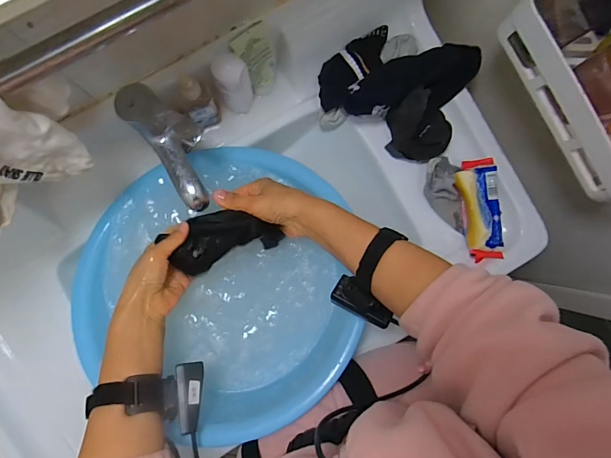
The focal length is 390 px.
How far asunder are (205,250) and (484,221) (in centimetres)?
38.4

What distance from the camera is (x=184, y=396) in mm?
404

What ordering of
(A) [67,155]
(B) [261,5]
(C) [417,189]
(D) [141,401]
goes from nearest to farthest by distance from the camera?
(A) [67,155]
(D) [141,401]
(B) [261,5]
(C) [417,189]

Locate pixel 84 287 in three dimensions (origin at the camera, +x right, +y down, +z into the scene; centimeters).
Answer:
(-28.4, 7.5, 49.6)

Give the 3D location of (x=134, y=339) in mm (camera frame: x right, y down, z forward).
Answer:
(-180, 117, 406)

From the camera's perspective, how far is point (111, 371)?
382 millimetres

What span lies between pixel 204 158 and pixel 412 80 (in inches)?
12.06

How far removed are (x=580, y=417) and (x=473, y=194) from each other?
373mm

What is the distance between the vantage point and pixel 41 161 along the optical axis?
1.018 ft

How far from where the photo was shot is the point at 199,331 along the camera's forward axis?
53.6 cm

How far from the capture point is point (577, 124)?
396 millimetres

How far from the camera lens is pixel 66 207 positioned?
1.754ft

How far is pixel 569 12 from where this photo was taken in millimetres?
414

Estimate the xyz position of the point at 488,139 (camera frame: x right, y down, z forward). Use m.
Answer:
(0.266, -0.129, 0.560)

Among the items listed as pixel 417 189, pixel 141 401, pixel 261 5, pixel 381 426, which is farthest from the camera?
pixel 417 189

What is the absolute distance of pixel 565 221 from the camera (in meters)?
0.675

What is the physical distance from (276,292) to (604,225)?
0.519 meters

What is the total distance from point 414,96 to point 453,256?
0.248 meters

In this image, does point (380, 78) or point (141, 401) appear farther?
point (380, 78)

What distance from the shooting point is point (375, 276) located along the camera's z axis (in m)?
0.377

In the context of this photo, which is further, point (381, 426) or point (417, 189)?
point (417, 189)

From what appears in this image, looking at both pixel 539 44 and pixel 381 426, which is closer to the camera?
pixel 381 426

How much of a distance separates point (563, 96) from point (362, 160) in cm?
27.9
